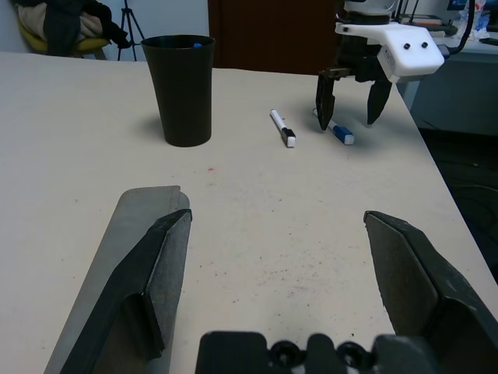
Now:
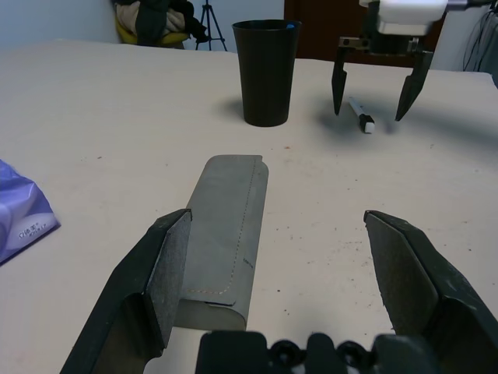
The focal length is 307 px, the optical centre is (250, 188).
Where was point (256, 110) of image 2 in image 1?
[176, 130]
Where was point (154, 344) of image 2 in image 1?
on the gripper
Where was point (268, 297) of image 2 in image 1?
[193, 350]
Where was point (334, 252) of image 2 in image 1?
[260, 286]
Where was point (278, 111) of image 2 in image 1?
[199, 130]
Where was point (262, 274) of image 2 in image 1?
[186, 323]
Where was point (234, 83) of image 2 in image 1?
[155, 98]
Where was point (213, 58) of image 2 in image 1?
[132, 69]
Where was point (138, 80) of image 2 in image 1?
[45, 98]
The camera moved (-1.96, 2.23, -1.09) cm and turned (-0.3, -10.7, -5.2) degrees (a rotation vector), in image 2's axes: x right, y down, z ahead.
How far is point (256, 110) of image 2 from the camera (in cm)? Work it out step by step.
Match in image 1: (176, 130)
Lens distortion: small
With the camera's turn undone = (176, 130) rotated by (0.3, 10.7, 5.2) degrees = (240, 126)
Disparity in x = 240 - 256 = -16 px
Pixels from centre = 240 - 250 = -10 px
Depth = (focal length * move right - pixels from centre * move ahead) / disparity = (307 * (-1.96) - (-10) * (-1.09)) / (-16) = (-601.72 - 10.9) / (-16) = -612.62 / (-16) = 38.3 cm
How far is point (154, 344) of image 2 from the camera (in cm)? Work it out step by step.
Match in image 1: it moves with the camera, so can't triangulate
Depth ≈ 8.4 cm
